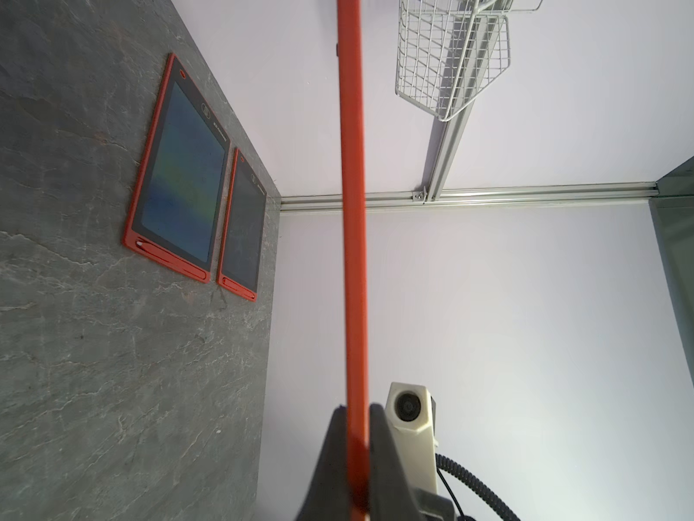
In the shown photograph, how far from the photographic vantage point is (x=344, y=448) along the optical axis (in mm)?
73

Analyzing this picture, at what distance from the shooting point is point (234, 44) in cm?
40.1

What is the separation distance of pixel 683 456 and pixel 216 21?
111.8 centimetres

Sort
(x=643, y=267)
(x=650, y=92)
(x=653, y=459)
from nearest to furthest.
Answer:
(x=650, y=92) < (x=653, y=459) < (x=643, y=267)

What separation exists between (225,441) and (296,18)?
1.878ft

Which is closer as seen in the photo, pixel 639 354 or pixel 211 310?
pixel 211 310

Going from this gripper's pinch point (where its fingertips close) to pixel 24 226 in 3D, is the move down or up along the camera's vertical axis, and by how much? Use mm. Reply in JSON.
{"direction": "up", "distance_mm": 70}

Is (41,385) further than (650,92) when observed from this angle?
No

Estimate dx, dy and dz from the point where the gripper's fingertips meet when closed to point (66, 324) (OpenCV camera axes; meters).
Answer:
(-0.209, -0.005, 0.123)

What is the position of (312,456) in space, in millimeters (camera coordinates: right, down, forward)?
(-76, 400, 644)

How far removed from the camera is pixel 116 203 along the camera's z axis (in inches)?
10.36

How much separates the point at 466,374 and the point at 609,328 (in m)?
0.35

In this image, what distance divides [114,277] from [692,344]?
108.3 cm

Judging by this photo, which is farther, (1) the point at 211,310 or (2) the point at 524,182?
(2) the point at 524,182

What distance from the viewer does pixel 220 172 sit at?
44.1 centimetres

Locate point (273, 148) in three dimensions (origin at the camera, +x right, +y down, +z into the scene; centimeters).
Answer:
(-15.2, -21.8, 60.6)

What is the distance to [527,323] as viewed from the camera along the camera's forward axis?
692 millimetres

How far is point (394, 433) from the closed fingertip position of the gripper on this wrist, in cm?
15.0

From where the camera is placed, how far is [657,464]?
0.60m

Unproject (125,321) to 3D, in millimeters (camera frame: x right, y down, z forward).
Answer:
(-203, 53, 271)

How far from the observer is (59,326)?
215 millimetres

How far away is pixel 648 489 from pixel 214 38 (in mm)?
1088

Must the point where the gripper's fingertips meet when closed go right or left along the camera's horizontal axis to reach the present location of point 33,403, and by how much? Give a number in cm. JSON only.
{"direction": "left", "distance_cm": 21.1}

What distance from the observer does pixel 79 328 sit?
0.751ft

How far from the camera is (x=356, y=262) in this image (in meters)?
0.06

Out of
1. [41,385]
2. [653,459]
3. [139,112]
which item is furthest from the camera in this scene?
[653,459]

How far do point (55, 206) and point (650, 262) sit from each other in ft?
3.52
